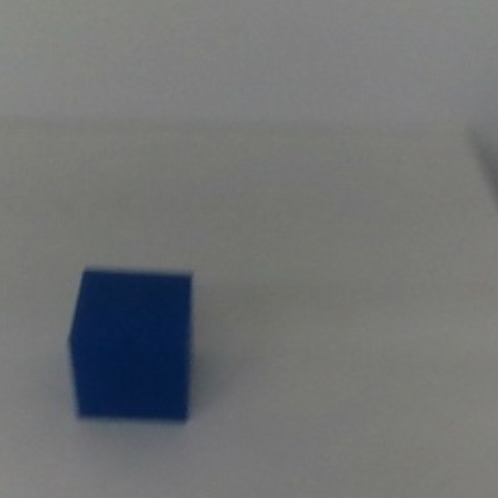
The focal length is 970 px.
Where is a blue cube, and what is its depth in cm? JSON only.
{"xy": [136, 341], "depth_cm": 41.5}
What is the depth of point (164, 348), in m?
0.42
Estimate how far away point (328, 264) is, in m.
0.53
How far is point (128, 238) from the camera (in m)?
0.53
